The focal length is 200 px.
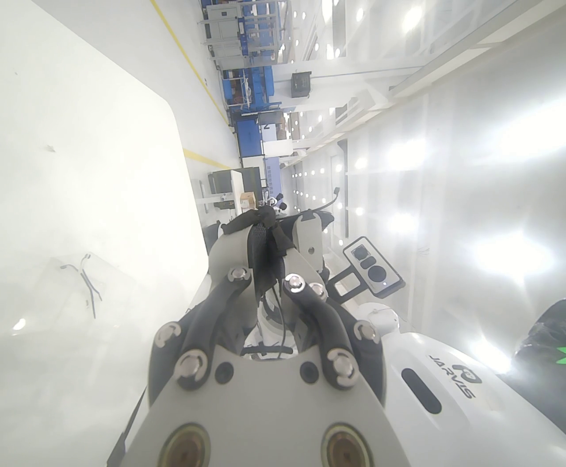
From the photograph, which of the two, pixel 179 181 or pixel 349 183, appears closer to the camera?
pixel 179 181

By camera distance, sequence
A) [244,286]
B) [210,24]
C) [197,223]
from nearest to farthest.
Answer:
[244,286] < [197,223] < [210,24]

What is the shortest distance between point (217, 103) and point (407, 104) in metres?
4.214

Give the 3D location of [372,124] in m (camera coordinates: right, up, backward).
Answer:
(2.735, 2.954, -5.406)

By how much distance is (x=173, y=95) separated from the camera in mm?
2224

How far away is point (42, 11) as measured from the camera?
266mm

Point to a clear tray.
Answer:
(113,288)

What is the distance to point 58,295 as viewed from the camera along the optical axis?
24.5 centimetres

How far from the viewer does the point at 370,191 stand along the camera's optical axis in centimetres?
556.1

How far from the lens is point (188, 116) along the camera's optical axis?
8.555 ft

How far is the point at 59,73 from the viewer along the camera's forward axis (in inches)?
11.01

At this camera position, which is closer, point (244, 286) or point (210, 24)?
point (244, 286)

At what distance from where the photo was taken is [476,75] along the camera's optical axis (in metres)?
3.219

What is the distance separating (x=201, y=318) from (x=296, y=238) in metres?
0.092

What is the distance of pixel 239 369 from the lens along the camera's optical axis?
0.201ft

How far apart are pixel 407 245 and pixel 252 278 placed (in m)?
5.524

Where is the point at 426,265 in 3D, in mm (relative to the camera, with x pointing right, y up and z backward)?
(3283, -702, -4190)

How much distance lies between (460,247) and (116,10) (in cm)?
537.9
